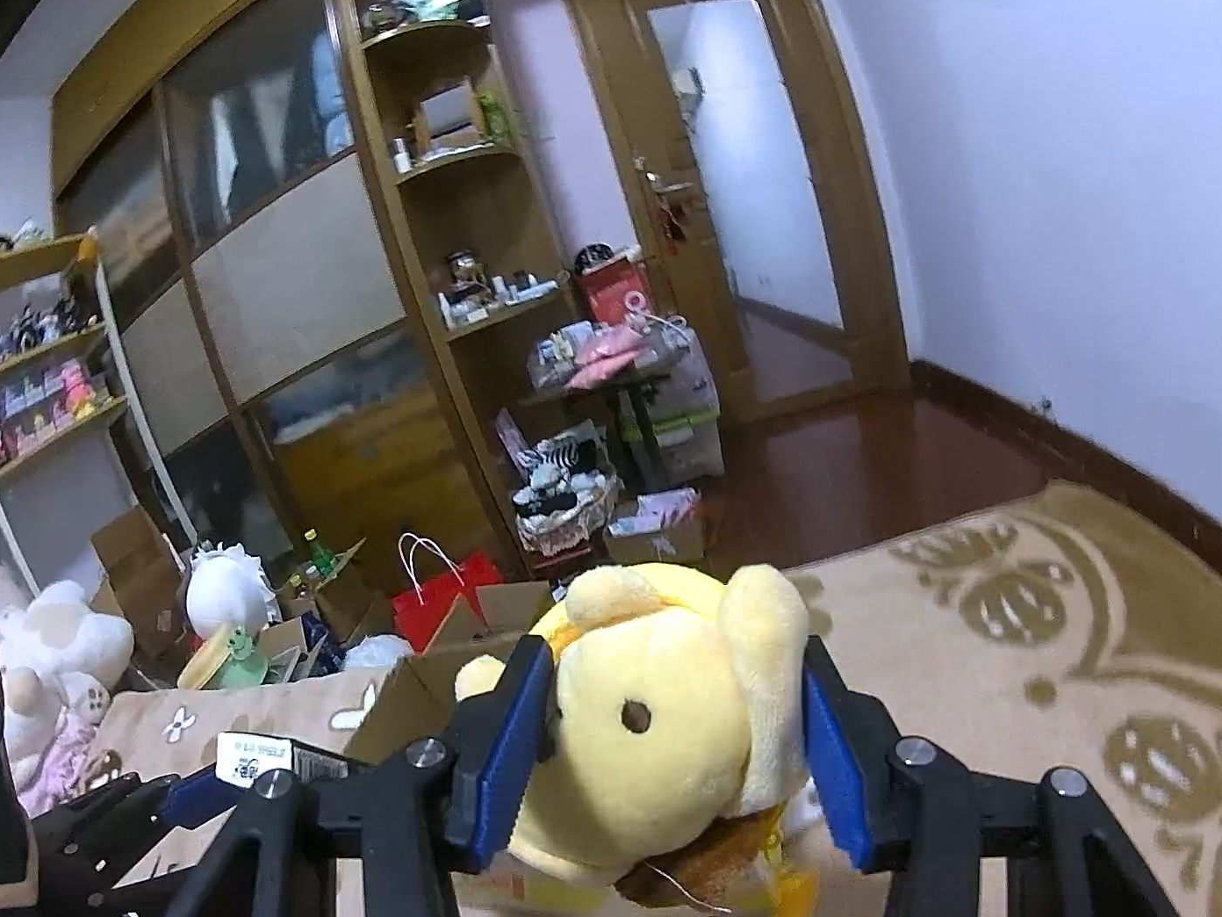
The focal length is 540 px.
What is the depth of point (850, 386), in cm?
198.8
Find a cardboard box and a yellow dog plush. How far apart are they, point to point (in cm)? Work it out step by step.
Cardboard box: at (684, 541), depth ≈ 128.3 cm
Yellow dog plush: at (679, 728), depth ≈ 9.2 cm
Gap across the image ≈ 5.0 cm
Depth gap = 128.3 − 9.2 = 119.1 cm
Total distance = √(gap across the image² + depth gap²) = √(5.0² + 119.1²) = 119.2 cm
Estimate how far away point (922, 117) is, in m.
1.231
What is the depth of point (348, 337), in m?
1.146
